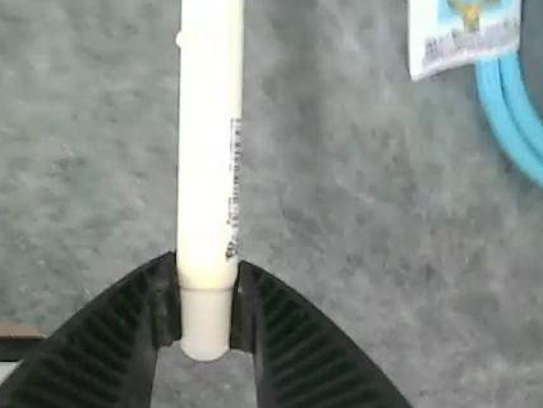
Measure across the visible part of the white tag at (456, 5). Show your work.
Physical size ≈ 2.7 cm
Edges: (409, 6), (520, 4)
Size in the image = √((520 − 409)² + (6 − 4)²) = 111 px
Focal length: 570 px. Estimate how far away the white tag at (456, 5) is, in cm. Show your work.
Depth = focal length × physical size / size in the image = 570 × 2.7 / 111 = 13.9 cm
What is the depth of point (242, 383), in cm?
19.5
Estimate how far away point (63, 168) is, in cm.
16.6
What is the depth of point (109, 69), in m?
0.154
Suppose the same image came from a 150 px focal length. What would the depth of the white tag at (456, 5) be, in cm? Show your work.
Depth = focal length × physical size / size in the image = 150 × 2.7 / 111 = 3.6 cm
